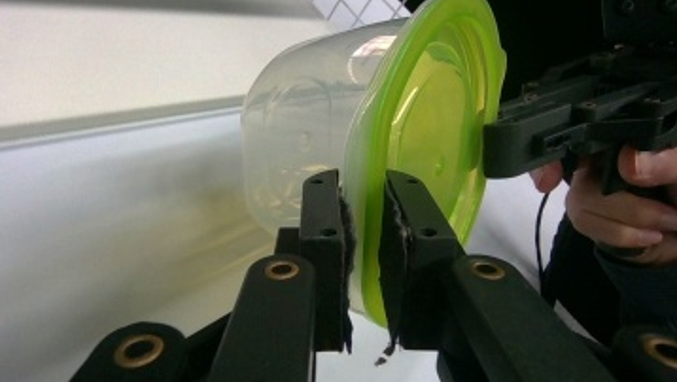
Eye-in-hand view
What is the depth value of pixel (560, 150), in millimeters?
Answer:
177
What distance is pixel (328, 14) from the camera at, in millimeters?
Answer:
381
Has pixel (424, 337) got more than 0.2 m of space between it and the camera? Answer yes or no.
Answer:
No
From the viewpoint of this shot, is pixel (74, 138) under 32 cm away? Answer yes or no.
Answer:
Yes
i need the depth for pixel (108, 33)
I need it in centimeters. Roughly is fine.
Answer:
21
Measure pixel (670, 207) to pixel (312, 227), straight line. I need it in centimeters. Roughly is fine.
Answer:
23
